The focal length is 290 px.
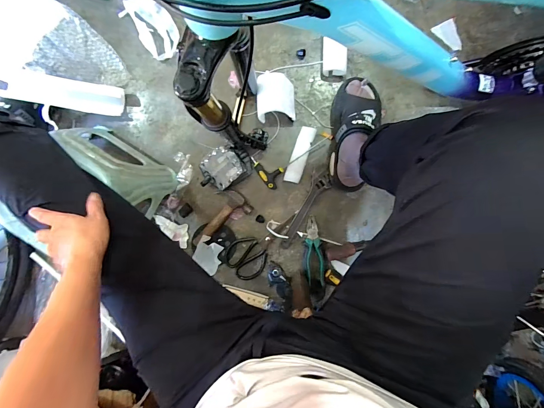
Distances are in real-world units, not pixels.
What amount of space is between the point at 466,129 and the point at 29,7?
1002 millimetres

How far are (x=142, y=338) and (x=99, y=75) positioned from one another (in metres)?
0.679

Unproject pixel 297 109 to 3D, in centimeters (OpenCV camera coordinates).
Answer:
(6.6, -24.6, 75.9)

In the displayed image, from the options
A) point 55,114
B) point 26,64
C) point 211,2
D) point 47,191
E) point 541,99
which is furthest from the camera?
point 55,114

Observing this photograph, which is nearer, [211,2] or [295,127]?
[211,2]

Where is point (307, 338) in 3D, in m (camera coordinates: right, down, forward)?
(0.046, 0.176, 0.393)

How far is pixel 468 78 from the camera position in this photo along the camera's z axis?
467mm

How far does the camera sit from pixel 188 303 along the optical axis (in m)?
0.474

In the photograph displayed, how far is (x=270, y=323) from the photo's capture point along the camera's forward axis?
1.383 feet

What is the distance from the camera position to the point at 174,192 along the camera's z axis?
781 millimetres

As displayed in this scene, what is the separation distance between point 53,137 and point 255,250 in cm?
51.8

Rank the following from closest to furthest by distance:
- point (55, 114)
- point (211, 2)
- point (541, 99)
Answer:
1. point (211, 2)
2. point (541, 99)
3. point (55, 114)

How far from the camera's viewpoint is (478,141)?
11.18 inches

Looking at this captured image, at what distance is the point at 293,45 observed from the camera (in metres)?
0.744

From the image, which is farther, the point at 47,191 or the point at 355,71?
the point at 355,71

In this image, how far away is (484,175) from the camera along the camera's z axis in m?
0.288

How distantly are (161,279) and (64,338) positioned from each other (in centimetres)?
18.3

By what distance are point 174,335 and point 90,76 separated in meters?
0.699

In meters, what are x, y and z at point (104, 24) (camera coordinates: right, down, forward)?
(-0.451, -0.483, 0.768)

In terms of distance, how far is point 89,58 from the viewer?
748mm

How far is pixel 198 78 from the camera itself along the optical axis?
0.301m

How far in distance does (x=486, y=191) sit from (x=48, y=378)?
0.451 metres
